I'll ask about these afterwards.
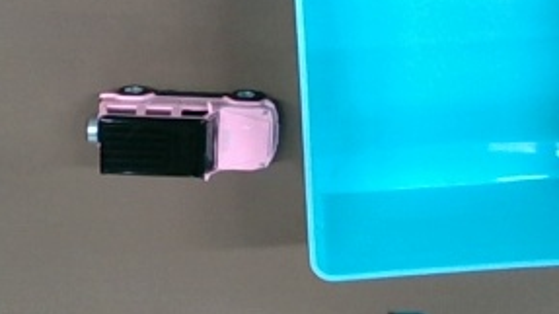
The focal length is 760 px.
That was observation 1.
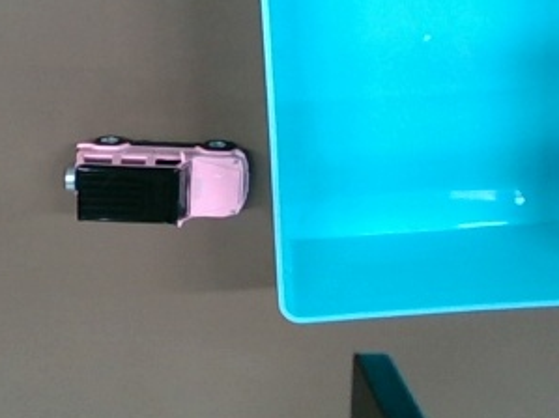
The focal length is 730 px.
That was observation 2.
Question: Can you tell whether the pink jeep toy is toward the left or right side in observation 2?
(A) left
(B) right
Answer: A

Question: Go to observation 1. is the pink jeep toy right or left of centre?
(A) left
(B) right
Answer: A

